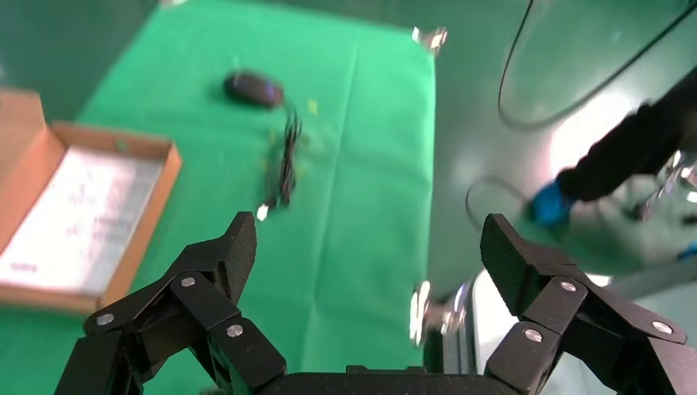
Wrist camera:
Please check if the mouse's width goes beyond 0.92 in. Yes
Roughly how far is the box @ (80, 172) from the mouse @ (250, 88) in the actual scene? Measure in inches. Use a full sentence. The distance from the box @ (80, 172) to the mouse @ (250, 88) is 10.8 in.
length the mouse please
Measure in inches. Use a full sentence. The length of the mouse is about 4.0 in.
